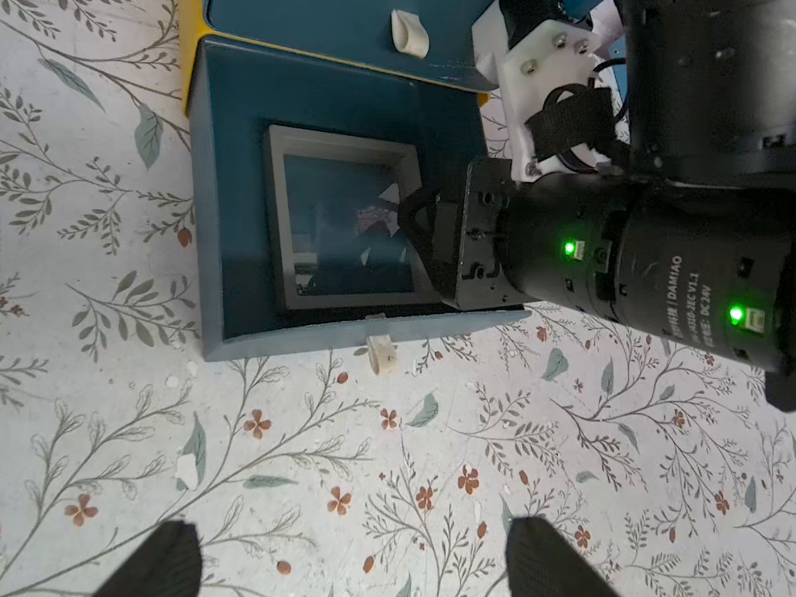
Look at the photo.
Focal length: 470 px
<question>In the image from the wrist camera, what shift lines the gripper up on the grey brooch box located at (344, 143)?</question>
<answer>Left: 13 millimeters and up: 24 millimeters.</answer>
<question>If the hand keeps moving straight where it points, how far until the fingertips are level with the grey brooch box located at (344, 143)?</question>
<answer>245 millimeters.</answer>
